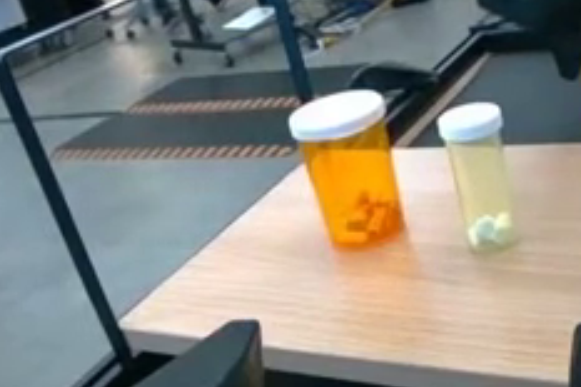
the orange bottle, width
In inches, please. 1.6 in
how long is the thing, the orange bottle
In inches, please. 3.0 in
